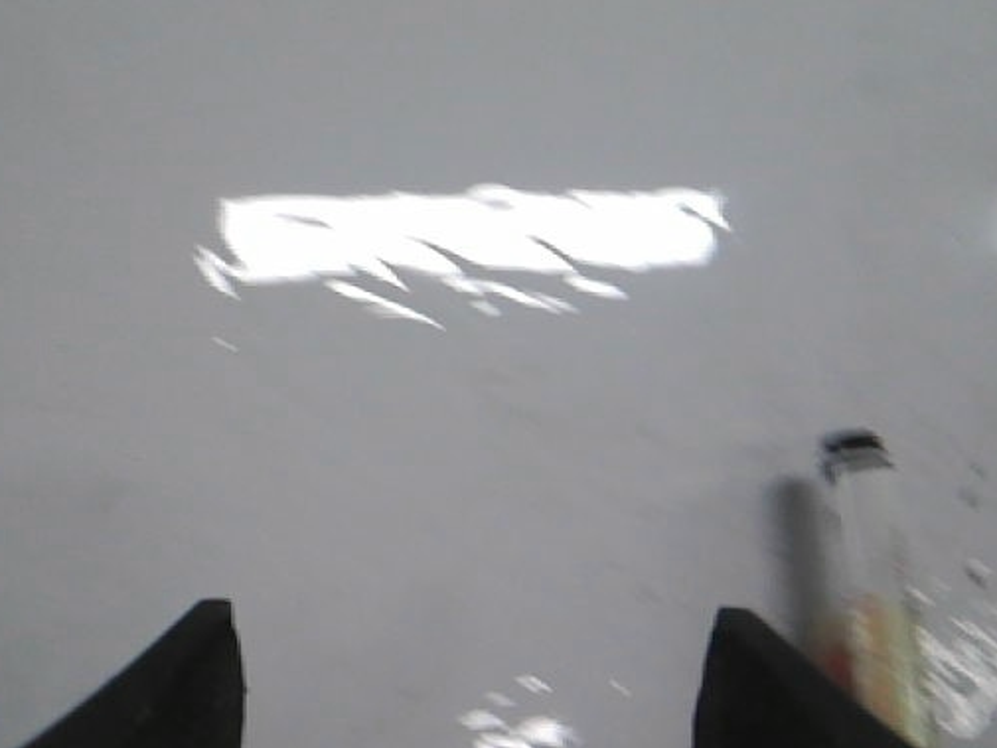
Is the marker on the left or right of the gripper as seen in the photo?

To grasp the marker, the jaws have to slide right.

How much approach distance remains between the fingertips and the marker? A rough figure will do.

The approach depth from the fingertips to the marker is about 95 mm.

